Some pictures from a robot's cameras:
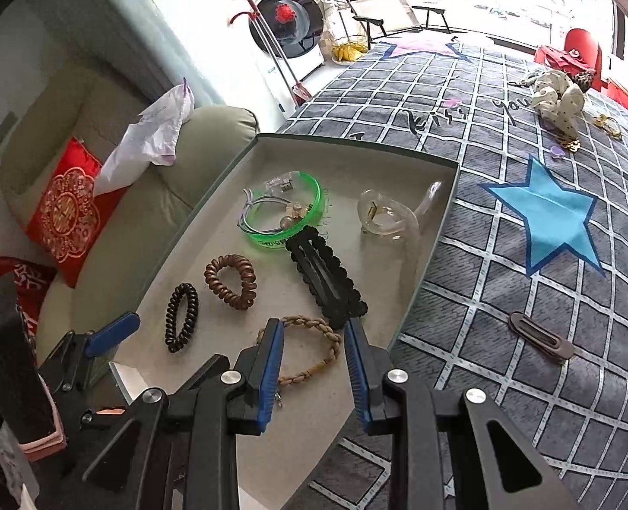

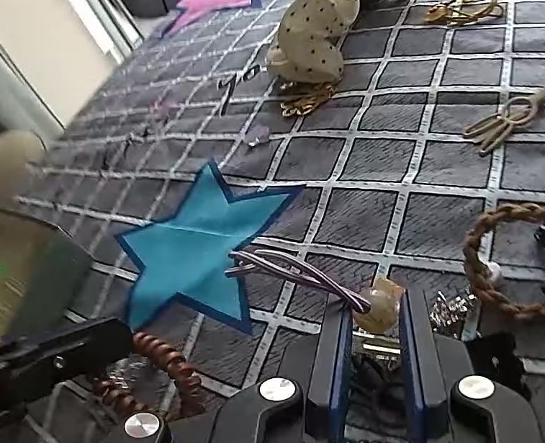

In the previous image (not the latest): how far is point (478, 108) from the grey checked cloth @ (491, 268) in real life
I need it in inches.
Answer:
Close to 8.2 inches.
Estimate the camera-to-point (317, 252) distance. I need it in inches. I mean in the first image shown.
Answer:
It's roughly 7.7 inches from the lens.
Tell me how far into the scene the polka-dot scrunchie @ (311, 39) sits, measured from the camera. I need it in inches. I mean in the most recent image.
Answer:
The depth is 11.1 inches.
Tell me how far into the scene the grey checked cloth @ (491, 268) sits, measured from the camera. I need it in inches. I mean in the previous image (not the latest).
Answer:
Roughly 6.2 inches.
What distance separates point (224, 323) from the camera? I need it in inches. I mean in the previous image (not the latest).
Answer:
Estimated at 7.9 inches.
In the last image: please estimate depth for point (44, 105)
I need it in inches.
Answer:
42.0 inches or so.
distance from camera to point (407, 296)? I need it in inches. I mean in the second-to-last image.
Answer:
About 6.6 inches from the camera.
